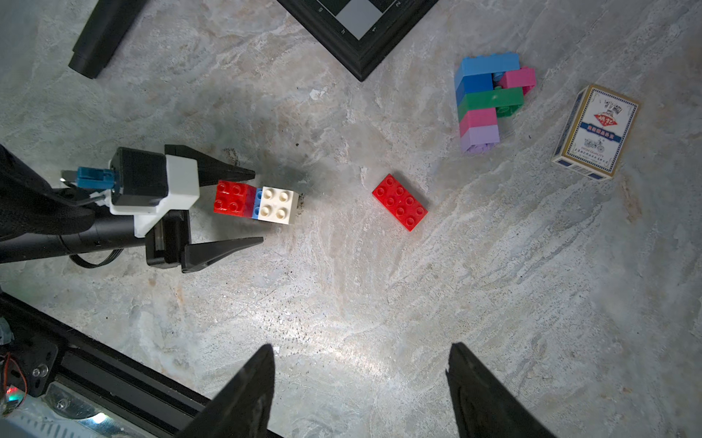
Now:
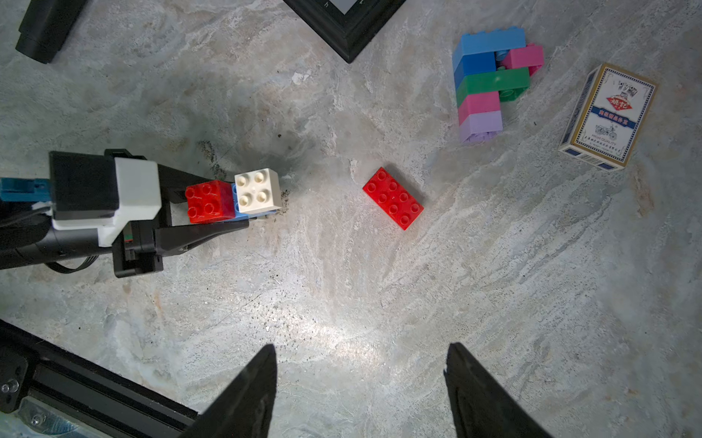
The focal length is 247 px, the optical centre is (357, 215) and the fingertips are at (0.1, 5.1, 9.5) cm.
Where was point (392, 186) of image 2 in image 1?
[399, 191]
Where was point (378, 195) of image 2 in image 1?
[386, 199]
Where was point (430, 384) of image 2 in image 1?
[433, 378]
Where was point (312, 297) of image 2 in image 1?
[323, 293]
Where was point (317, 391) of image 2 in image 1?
[326, 383]
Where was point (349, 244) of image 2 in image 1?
[358, 244]
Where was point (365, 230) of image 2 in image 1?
[373, 231]
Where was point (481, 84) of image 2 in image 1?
[480, 101]
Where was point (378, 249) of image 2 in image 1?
[385, 249]
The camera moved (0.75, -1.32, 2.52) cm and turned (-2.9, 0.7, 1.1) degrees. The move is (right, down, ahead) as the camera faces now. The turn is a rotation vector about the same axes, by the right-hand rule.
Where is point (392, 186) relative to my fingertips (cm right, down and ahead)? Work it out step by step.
Match in image 1: (399, 191)
Lens distortion: small
With the camera's turn undone = (399, 191) rotated by (2.9, -0.7, -1.1) degrees = (396, 178)
Shift in y = 178 − 186 = -8 px, too small to triangulate
Estimated depth ≈ 26.4 cm
Right of the camera ≈ 3.8 cm
Down from the camera ≈ -2.9 cm
Offset = (right, down, depth) − fingertips = (3.8, -2.9, 26.4) − (0.1, 5.1, 9.5) = (3.7, -8.0, 16.9) cm
Would closing now pinch that exact spot? no
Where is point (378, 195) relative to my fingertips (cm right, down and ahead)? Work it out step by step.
Match in image 1: (386, 199)
Lens distortion: small
With the camera's turn undone = (386, 199) rotated by (2.9, -0.7, -1.1) degrees = (383, 186)
Shift in y = 186 − 195 = -9 px, too small to triangulate
Estimated depth ≈ 26.5 cm
Right of the camera ≈ 2.3 cm
Down from the camera ≈ -2.0 cm
Offset = (right, down, depth) − fingertips = (2.3, -2.0, 26.5) − (0.1, 5.1, 9.5) = (2.2, -7.1, 17.0) cm
Would closing now pinch that exact spot? no
